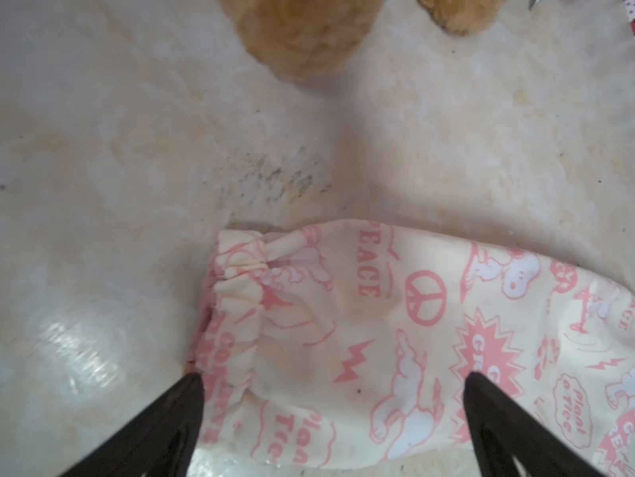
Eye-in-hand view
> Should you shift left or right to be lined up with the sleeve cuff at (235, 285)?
Left
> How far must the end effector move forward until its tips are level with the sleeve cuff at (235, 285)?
3.5 centimetres
